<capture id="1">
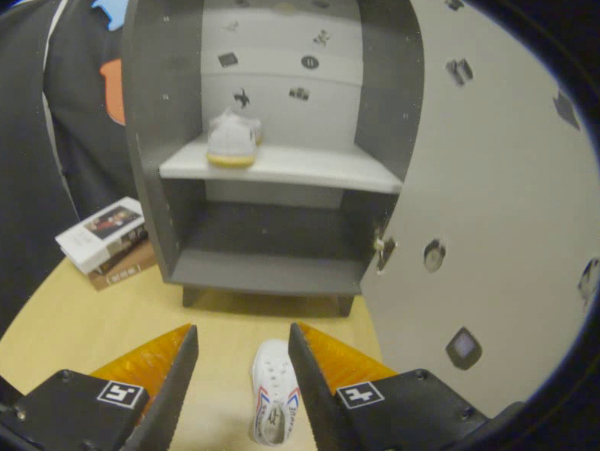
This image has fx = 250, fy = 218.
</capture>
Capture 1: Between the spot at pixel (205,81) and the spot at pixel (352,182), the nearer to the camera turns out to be the spot at pixel (352,182).
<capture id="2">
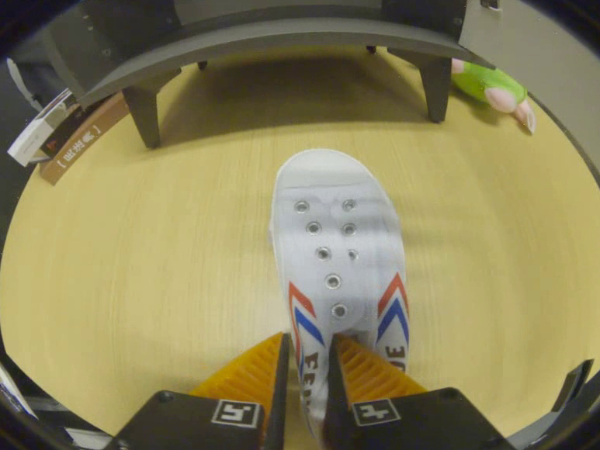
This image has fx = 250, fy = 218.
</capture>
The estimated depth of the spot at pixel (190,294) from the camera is 16.7 cm.
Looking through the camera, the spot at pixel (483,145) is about 22.5 cm away.
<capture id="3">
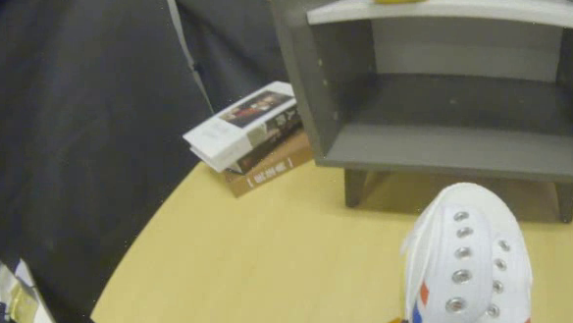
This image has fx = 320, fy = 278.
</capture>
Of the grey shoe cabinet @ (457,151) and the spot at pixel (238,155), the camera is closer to the grey shoe cabinet @ (457,151).
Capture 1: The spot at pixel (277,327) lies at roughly 43.5 cm from the camera.
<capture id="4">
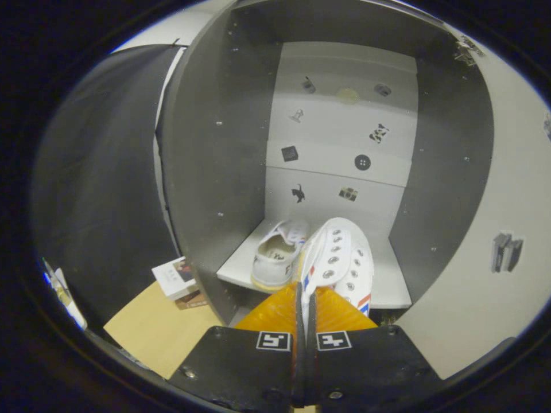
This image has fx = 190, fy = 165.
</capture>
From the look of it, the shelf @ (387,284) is 26.8 cm from the camera.
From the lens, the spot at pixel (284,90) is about 38.3 cm away.
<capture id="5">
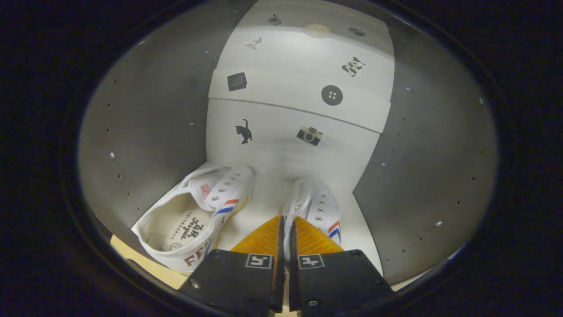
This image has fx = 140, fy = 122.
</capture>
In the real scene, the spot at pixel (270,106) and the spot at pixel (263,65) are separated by 10.2 cm, point to point.
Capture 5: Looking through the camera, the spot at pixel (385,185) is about 18.4 cm away.
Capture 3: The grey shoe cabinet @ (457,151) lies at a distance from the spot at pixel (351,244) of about 21.7 cm.
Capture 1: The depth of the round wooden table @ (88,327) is 30.6 cm.
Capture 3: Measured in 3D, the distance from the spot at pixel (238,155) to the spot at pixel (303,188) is 14.0 cm.
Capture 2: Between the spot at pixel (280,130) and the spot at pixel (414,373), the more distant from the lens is the spot at pixel (280,130).
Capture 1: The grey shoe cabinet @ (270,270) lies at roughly 43.0 cm from the camera.
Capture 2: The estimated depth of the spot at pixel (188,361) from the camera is 14.3 cm.
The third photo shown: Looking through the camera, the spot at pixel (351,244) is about 44.1 cm away.
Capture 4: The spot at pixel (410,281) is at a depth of 24.1 cm.
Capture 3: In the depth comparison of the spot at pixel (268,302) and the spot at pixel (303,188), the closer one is the spot at pixel (268,302).
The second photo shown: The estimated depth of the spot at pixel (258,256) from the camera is 17.9 cm.
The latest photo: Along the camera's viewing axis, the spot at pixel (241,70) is 21.6 cm out.
